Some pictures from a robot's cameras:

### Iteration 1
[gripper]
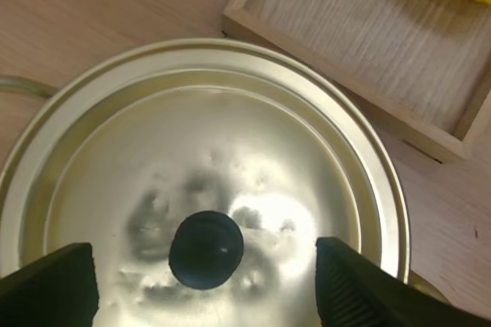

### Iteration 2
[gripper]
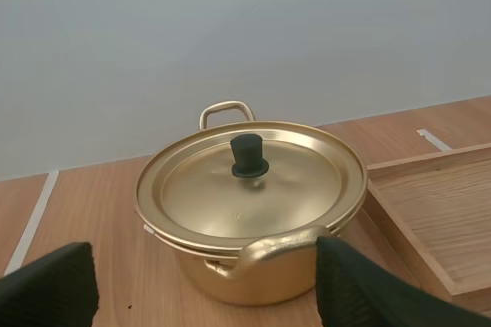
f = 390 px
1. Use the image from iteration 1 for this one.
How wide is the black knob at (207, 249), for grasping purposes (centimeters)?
2.6 centimetres
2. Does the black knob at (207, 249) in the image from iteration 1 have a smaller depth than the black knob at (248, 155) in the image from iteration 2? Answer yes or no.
yes
